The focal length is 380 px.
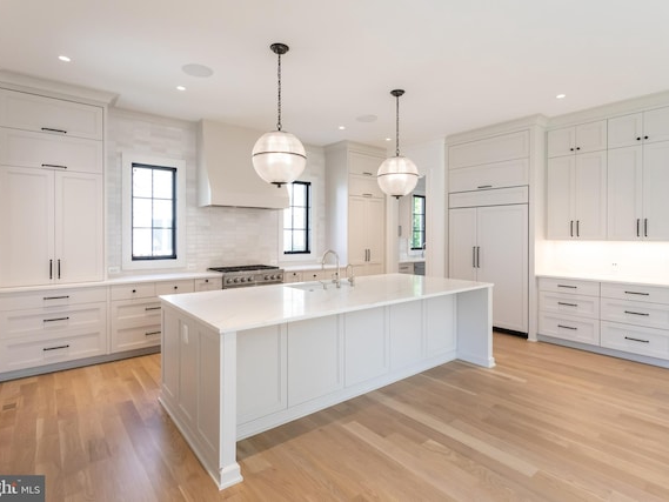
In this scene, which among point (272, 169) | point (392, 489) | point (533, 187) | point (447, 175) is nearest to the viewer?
point (392, 489)

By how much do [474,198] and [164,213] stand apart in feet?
13.9

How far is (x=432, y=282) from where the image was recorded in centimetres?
379

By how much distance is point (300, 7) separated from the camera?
8.25 feet

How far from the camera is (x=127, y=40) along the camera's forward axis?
2.95 m

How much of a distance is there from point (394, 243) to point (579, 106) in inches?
129

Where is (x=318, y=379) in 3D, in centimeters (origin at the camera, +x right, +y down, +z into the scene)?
(-12, 98, 289)

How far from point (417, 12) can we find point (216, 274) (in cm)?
348

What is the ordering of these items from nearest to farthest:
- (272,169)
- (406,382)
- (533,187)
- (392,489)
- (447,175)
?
(392,489) < (272,169) < (406,382) < (533,187) < (447,175)

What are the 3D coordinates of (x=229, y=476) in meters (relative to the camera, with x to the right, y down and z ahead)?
(-0.57, 1.23, 2.08)

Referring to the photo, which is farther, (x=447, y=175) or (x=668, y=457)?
(x=447, y=175)

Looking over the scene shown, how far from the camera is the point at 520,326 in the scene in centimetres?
494

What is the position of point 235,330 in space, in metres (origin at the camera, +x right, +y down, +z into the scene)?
(-0.52, 0.42, 2.01)

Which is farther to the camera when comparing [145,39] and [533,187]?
[533,187]

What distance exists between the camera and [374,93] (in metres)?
4.01

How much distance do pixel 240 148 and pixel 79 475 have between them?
12.9ft

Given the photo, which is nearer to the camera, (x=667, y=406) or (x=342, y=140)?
(x=667, y=406)

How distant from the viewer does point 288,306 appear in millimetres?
2508

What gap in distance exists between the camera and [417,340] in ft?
12.1

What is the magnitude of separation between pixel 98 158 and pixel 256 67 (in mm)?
2016

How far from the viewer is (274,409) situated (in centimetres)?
266

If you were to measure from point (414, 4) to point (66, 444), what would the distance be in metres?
3.63

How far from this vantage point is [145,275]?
4.60 metres
